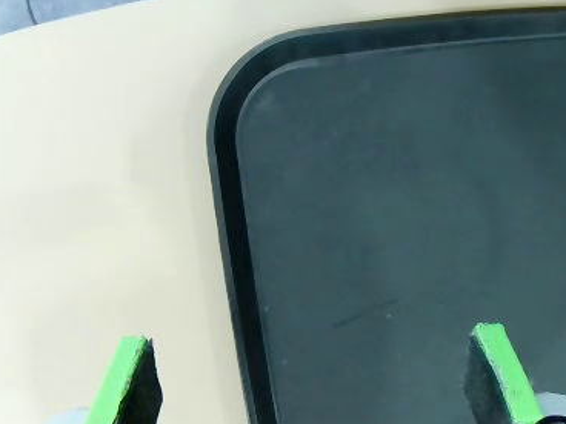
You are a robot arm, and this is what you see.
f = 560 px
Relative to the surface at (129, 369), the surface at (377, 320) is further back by 17.6 cm.
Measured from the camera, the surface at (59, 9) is 119.1 cm away.
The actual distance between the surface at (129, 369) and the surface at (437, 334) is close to 21.3 cm.
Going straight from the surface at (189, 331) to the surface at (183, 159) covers 9.4 cm.
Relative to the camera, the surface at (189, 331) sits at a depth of 29.7 cm.
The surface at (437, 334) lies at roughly 29.1 cm from the camera.
